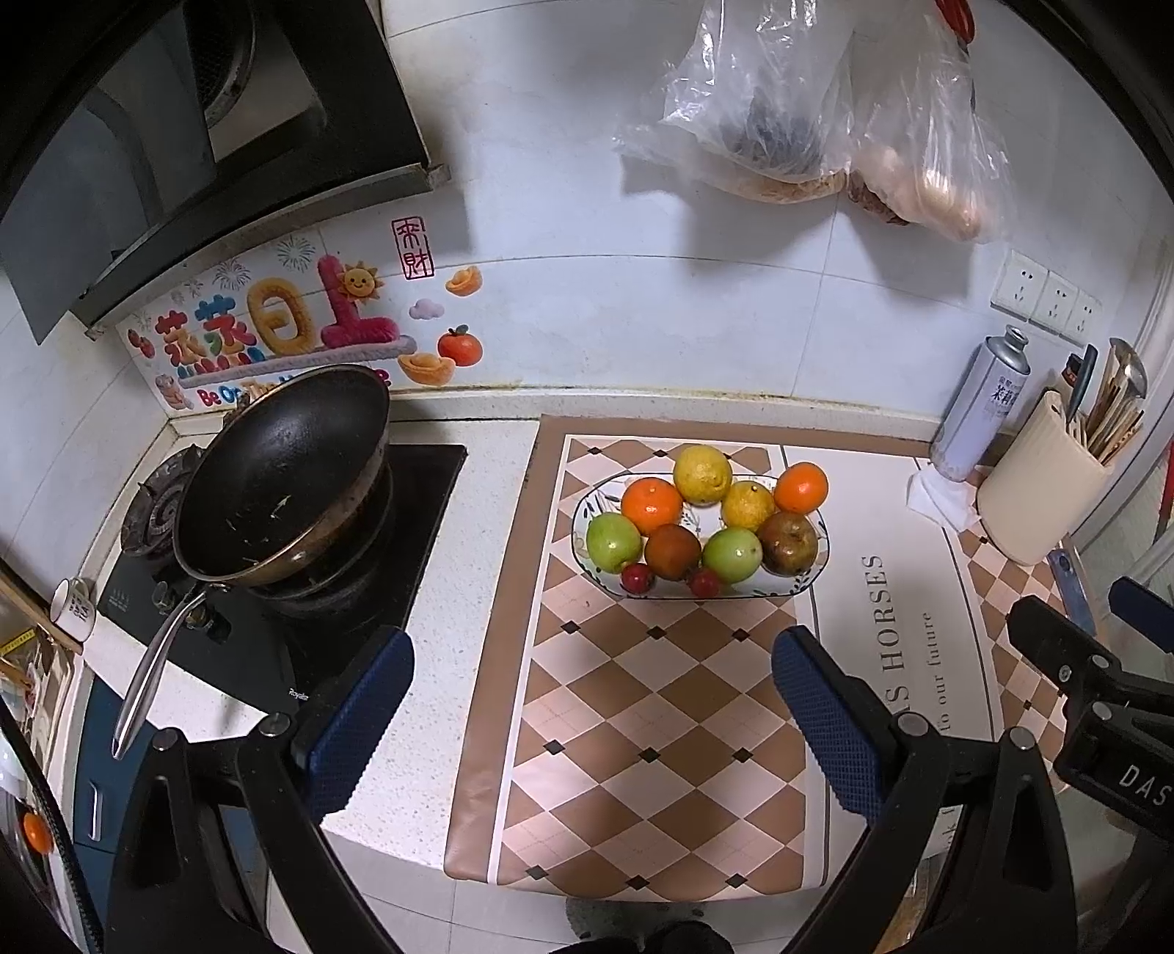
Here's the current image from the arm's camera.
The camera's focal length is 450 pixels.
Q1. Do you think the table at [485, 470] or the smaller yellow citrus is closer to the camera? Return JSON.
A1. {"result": "smaller yellow citrus"}

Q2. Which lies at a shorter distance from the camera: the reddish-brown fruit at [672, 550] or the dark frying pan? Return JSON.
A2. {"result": "reddish-brown fruit"}

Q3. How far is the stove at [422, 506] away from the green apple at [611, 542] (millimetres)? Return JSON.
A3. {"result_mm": 253}

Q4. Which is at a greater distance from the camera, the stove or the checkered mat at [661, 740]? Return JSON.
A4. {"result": "stove"}

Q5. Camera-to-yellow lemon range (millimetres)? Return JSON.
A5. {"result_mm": 442}

